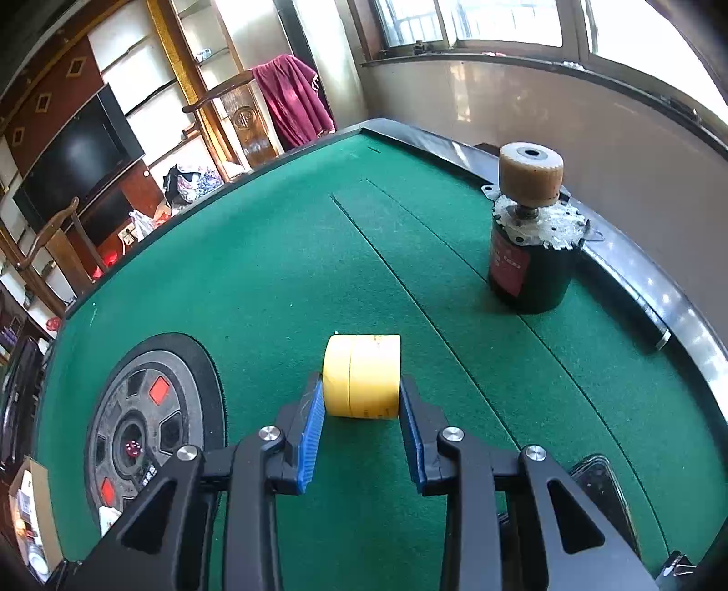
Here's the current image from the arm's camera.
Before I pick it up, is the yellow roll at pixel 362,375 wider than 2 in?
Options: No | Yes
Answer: No
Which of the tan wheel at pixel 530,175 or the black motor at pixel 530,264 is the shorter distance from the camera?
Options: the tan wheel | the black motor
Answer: the tan wheel
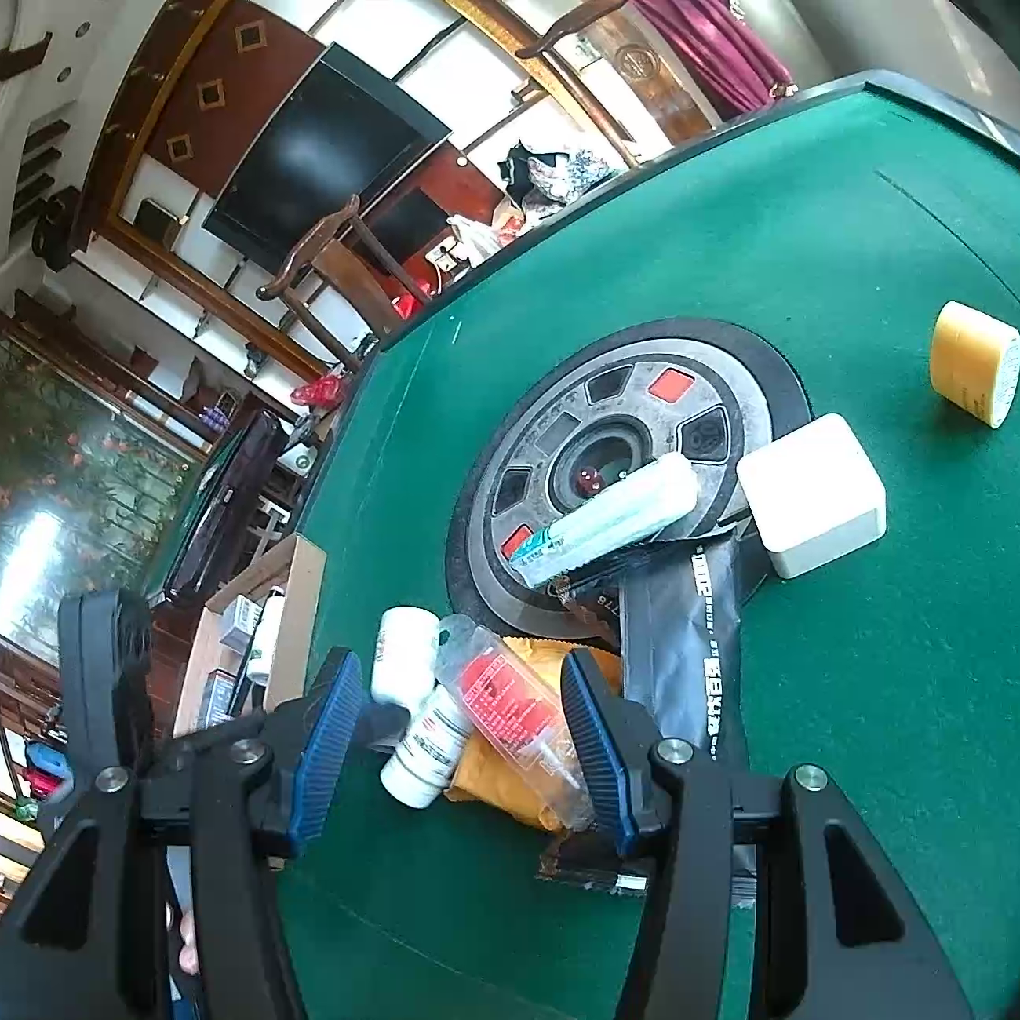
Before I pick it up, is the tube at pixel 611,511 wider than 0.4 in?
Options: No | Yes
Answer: Yes
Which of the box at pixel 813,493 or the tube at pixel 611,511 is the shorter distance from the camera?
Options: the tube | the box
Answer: the box
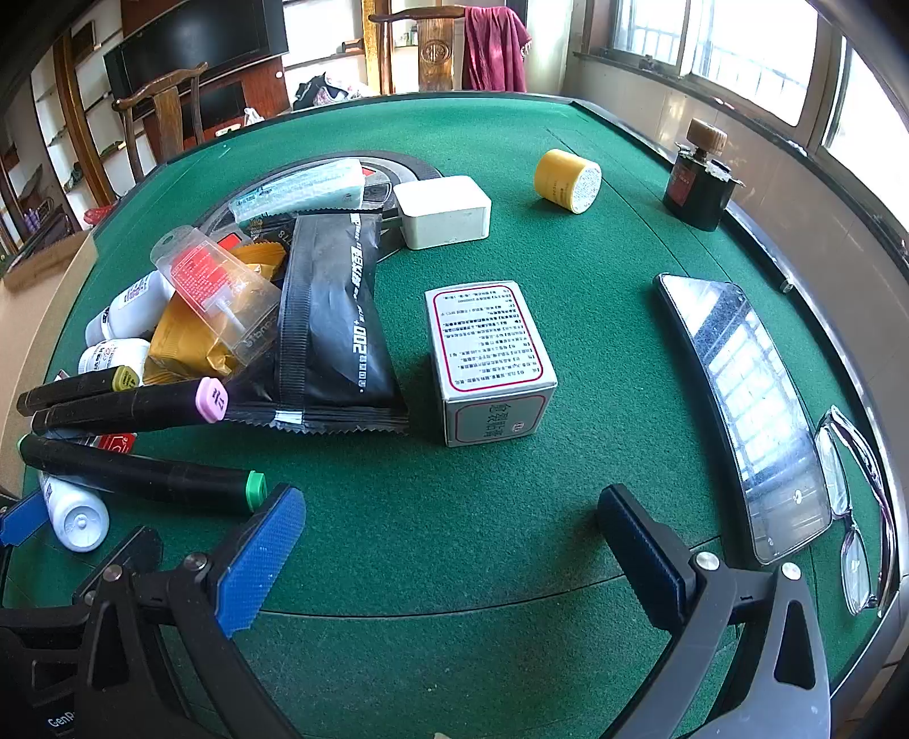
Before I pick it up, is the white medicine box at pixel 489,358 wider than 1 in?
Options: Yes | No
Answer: Yes
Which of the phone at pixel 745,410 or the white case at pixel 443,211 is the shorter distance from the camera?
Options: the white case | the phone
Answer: the phone
